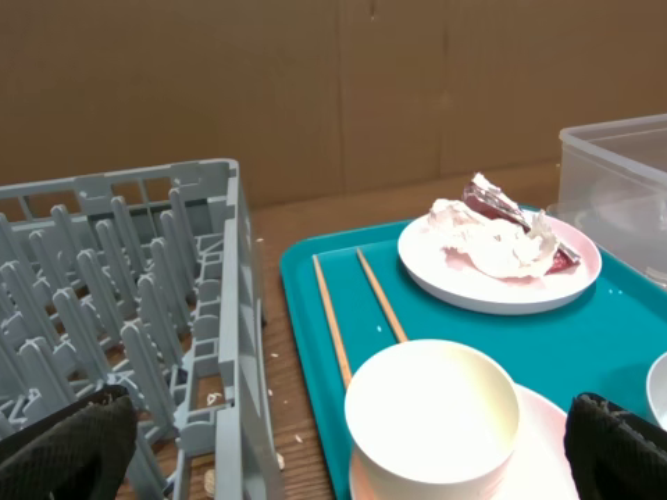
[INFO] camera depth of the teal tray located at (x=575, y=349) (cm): 33.9
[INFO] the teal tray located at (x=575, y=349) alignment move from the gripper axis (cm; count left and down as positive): [-16.9, 14.4]
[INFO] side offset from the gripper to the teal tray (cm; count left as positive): -16.9
